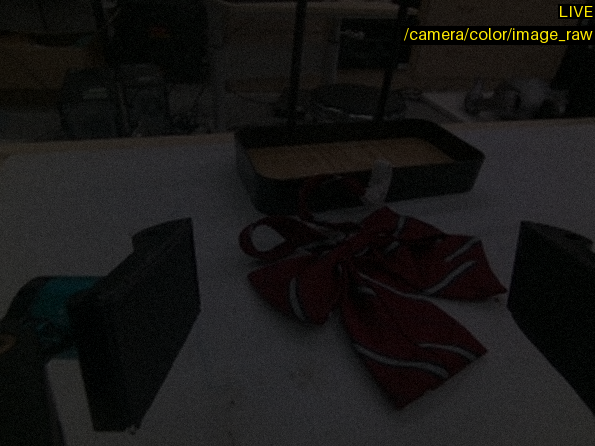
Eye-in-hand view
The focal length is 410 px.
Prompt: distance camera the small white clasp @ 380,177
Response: 28.9 centimeters from the camera.

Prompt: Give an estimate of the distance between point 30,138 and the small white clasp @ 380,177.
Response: Just about 204.5 centimeters.

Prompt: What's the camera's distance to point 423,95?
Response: Point 423,95 sits about 278.5 centimeters away.

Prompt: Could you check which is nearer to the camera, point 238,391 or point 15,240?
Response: Point 238,391 is nearer the lens.

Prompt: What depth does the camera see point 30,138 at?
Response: I'd estimate 186.0 centimeters.

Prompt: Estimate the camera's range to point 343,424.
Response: Somewhere near 16.9 centimeters.

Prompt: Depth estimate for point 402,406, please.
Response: Around 17.4 centimeters.

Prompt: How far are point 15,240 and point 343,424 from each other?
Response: Around 22.3 centimeters.

